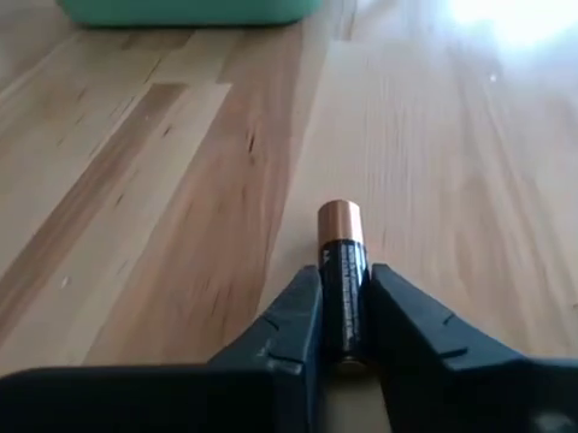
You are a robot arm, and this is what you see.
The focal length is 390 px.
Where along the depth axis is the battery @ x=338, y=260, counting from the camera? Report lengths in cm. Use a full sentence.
From the lens, the battery @ x=338, y=260 is about 10.2 centimetres away.
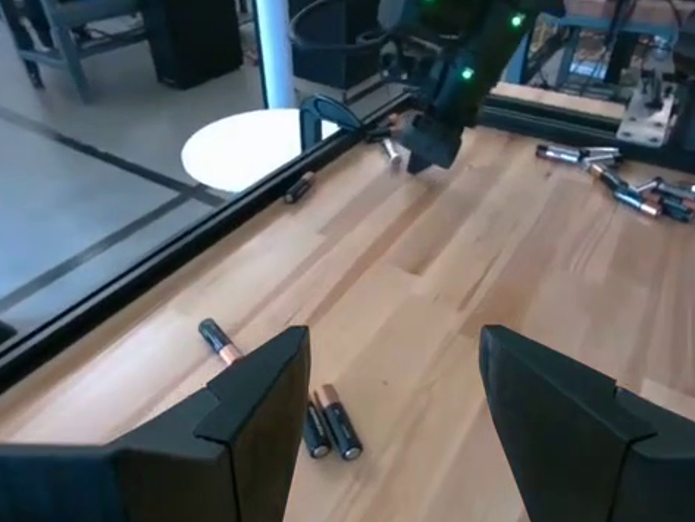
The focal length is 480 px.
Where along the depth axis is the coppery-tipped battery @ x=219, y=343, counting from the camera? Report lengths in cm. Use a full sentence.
From the lens, the coppery-tipped battery @ x=219, y=343 is about 33.9 centimetres away.
